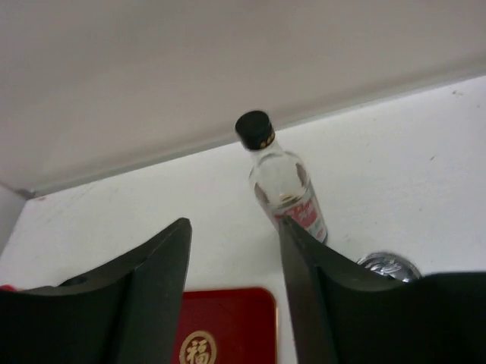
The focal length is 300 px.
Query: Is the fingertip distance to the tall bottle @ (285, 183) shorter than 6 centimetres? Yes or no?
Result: No
